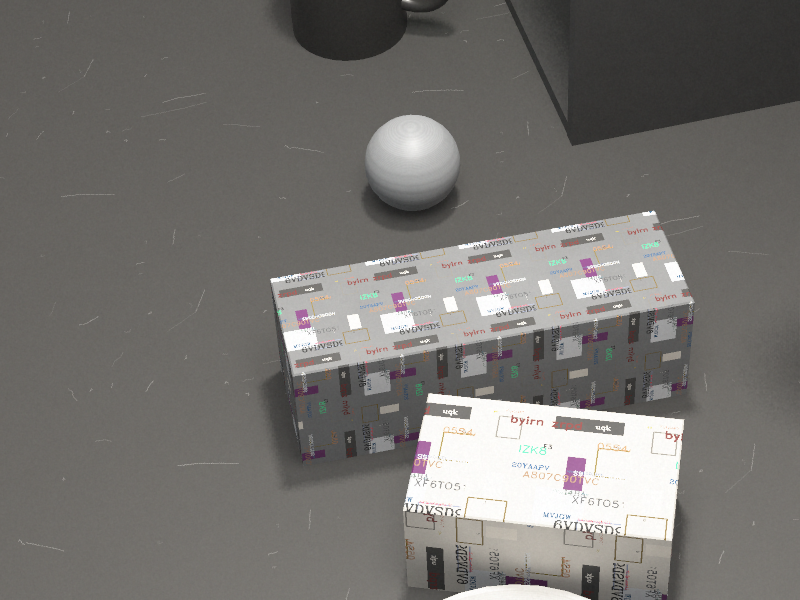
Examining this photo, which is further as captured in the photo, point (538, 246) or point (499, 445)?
point (538, 246)

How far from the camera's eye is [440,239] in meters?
1.196

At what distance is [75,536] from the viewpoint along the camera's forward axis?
105.4 cm

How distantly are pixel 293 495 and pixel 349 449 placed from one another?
0.128ft

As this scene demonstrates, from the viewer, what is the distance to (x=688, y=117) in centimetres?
125.6

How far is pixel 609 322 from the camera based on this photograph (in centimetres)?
104.9

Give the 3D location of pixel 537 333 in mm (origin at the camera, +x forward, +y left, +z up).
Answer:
(1044, -71, -17)

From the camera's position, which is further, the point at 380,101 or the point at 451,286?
the point at 380,101

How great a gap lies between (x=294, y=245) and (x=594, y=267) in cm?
20.8

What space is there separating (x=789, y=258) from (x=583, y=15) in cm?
18.5

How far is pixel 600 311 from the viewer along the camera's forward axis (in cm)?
105.0

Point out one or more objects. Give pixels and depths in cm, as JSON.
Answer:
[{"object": "ball", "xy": [412, 162], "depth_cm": 117.3}]

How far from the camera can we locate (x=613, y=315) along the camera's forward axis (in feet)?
3.436

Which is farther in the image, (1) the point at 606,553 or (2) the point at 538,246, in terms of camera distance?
(2) the point at 538,246

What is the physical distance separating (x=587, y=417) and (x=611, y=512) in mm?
61

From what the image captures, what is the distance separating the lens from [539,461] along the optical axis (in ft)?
3.264

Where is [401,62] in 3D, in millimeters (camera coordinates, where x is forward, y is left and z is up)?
(1312, -1, 154)

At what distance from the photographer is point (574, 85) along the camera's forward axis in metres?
1.214
